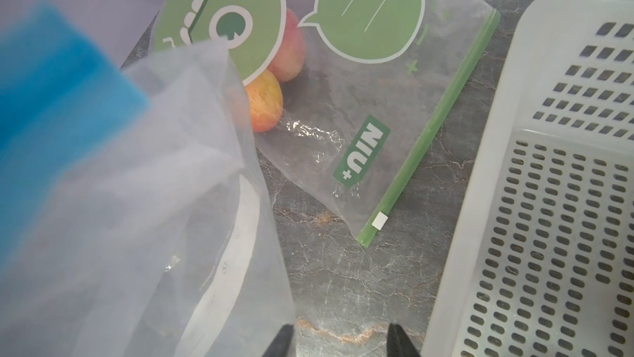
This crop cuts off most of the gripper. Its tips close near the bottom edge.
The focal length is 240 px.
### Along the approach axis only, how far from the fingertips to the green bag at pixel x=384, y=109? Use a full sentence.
In the gripper's forward direction, the gap from the tips to the green bag at pixel x=384, y=109 measures 7.2 in.

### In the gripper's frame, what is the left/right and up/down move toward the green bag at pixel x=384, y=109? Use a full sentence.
Aligning the claw with the green bag at pixel x=384, y=109 in the end effector's frame takes 1.6 in right and 2.5 in up.

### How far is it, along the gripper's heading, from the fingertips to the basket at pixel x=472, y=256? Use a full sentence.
In the pointing direction, the distance still to close between the jaws and the basket at pixel x=472, y=256 is 1.5 in.

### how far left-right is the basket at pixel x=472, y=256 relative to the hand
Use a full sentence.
The sideways correction needed to align the end effector with the basket at pixel x=472, y=256 is 2.7 in right.

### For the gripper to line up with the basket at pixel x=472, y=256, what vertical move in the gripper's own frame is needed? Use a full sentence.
Viewed through the wrist-mounted camera, the basket at pixel x=472, y=256 is displaced vertically from the gripper's boresight by 0.4 in up.

